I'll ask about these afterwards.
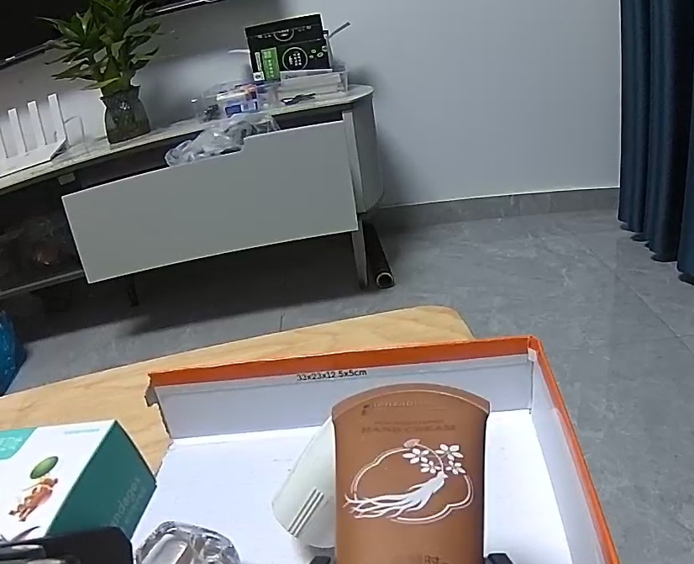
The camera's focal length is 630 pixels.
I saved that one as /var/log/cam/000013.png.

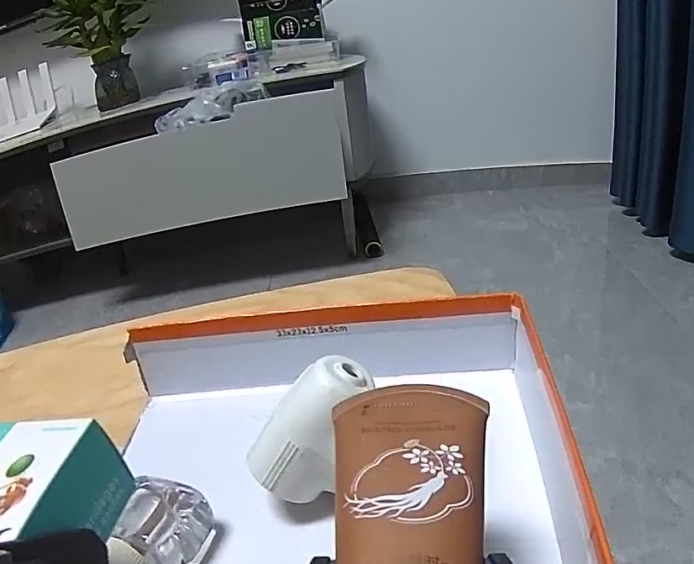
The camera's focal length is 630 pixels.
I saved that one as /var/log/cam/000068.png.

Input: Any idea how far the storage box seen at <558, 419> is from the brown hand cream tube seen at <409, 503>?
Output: 0.13 m
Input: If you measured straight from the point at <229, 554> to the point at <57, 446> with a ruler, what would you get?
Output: 0.12 m
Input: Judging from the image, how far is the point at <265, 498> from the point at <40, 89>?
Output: 1.61 m
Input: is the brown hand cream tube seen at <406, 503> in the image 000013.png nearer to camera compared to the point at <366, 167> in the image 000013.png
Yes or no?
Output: yes
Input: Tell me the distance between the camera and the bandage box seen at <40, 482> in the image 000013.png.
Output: 0.16 m
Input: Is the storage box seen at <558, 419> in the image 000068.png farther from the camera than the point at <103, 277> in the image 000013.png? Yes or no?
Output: no
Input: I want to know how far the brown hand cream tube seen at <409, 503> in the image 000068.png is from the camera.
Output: 0.13 m
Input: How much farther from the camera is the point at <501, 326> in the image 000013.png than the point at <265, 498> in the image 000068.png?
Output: 0.95 m
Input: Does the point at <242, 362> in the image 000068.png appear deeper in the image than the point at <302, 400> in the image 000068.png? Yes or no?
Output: yes
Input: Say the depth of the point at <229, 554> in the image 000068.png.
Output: 0.25 m
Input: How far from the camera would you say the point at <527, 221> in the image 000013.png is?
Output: 1.76 m
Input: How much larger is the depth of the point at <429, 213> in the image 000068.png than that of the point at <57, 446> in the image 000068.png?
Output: 1.51 m
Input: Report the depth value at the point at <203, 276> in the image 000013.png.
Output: 1.69 m
